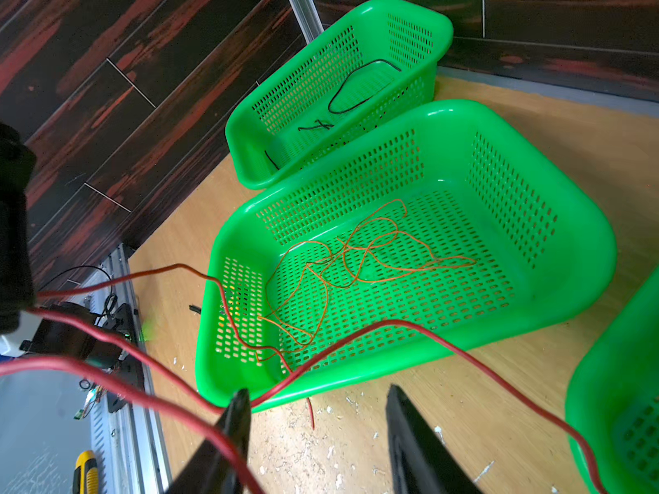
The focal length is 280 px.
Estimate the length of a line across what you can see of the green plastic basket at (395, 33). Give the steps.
Physical span ≈ 38.4 cm
Edges: (228, 141), (450, 23)
Span in pixels = √((450 - 228)² + (141 - 23)²) = 251 px
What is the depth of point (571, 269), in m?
0.201
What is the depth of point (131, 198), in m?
0.701
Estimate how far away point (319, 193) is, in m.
0.379
